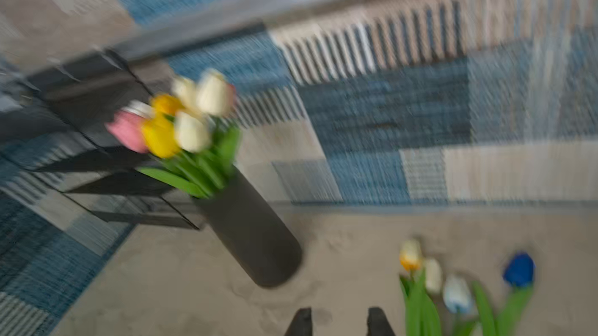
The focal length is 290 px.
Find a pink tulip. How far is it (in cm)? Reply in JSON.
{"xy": [125, 127], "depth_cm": 32.6}
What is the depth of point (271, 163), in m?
0.60
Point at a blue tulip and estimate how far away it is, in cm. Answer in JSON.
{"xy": [518, 275], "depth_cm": 36.8}
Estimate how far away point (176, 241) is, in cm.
68.8
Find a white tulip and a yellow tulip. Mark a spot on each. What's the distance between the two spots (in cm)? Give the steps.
White tulip: pixel (193, 140), depth ≈ 31.5 cm
Yellow tulip: pixel (156, 129), depth ≈ 31.1 cm
Difference in the image plane ≈ 3.9 cm
Depth difference = 31.5 − 31.1 = 0.4 cm
Distance = √(difference in the image plane² + depth difference²) = √(3.9² + 0.4²) = 3.9 cm
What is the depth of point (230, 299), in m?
0.52
